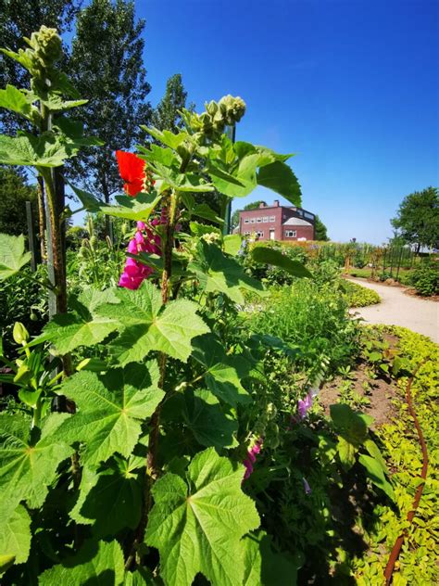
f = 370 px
Input: How far does the camera sit from pixel (212, 478) (centimetres)? Reply in plain English.
Output: Maybe 83.1 cm.
Input: How far does the hairy stem near (161, 384) lie from the point of view of this shot (centimetres)? Reply in plain English.
Output: I'd estimate 85.1 cm.
Input: How far back from the large green leaf near (153, 324) is pixel (112, 483) along the optical axis (centimetres)? Reply in plain English.
Output: It's 12.1 cm deeper.
Input: Estimate the real-world distance between the hairy stem near (161, 384) and pixel (18, 266). I need it in centimetres. Reply in plain English.
Output: Just about 40.6 cm.
Input: the depth at pixel (18, 266) (centimetres)? Reply in plain English.
Output: Maybe 79.1 cm.
Input: What's the depth of pixel (119, 426) in this frame (centimetres)? Reply in plain English.
Output: Around 76.6 cm.
Input: How far apart are the large green leaf near (153, 324) and pixel (212, 478) in real space, point to point (centimetres)? Reply in plain English.
Output: I'd say 37.9 cm.
